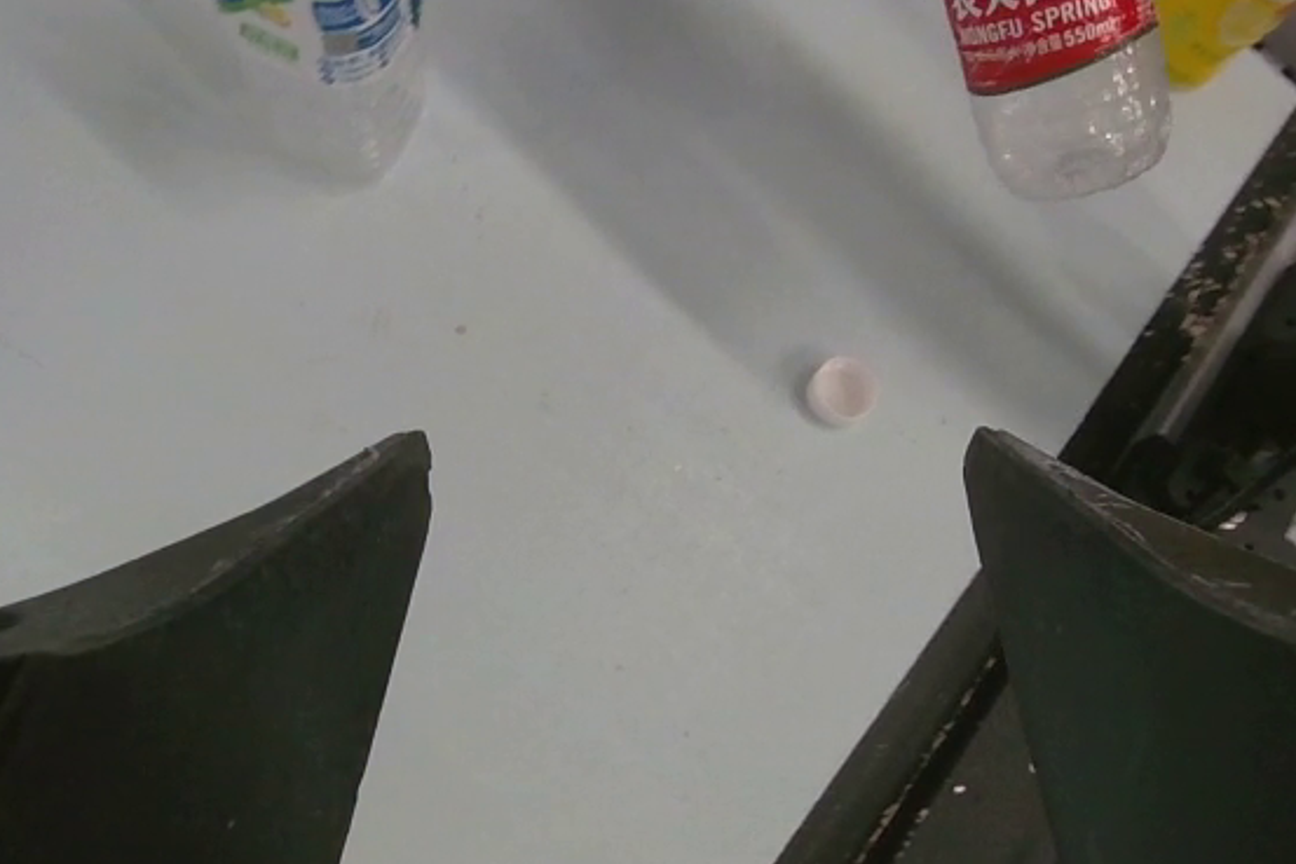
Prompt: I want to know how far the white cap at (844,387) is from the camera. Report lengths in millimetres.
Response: ~439 millimetres

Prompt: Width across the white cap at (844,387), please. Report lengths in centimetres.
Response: ~3.4 centimetres

